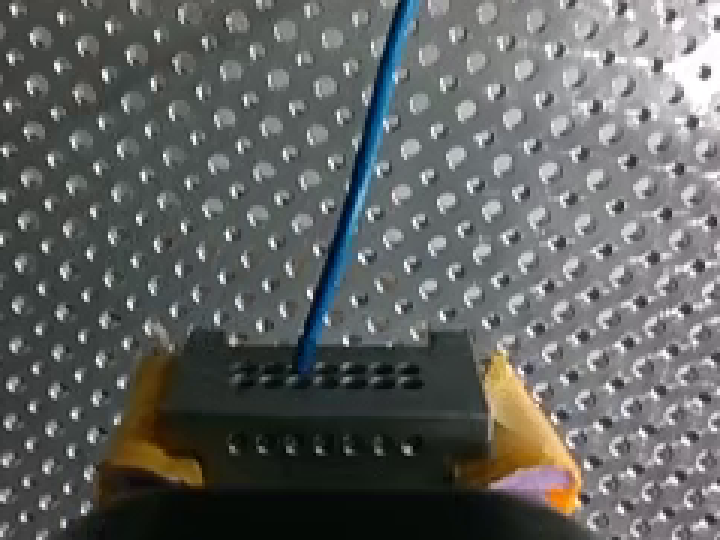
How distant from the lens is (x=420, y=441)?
119 mm

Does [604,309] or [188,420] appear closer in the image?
[188,420]

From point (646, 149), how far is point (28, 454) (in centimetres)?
31.3

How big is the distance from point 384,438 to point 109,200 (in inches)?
11.80

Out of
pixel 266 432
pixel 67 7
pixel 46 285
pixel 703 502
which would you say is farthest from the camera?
pixel 703 502

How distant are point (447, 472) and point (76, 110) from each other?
306 mm

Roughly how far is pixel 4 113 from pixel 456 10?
19.5 centimetres

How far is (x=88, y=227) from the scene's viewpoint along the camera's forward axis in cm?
39.5

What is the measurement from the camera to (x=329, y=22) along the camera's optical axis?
1.212 ft

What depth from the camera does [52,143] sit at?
38.4 centimetres

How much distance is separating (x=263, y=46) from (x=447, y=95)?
0.079m

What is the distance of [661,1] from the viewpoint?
14.49 inches

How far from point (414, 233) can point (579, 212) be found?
0.233 feet

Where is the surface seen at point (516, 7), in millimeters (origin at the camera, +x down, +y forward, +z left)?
(-106, 368, -63)

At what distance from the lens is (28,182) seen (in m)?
0.389

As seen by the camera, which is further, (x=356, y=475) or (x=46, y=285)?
(x=46, y=285)

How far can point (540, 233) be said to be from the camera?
39.6 cm

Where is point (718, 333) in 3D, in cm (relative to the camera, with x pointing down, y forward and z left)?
(2.8, 41.0, -15.8)

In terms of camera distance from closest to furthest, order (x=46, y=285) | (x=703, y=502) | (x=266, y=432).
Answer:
1. (x=266, y=432)
2. (x=46, y=285)
3. (x=703, y=502)

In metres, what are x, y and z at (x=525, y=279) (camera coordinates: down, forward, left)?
(0.004, 0.402, -0.073)

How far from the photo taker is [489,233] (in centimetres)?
39.6

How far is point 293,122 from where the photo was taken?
15.03 inches

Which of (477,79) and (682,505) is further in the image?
(682,505)
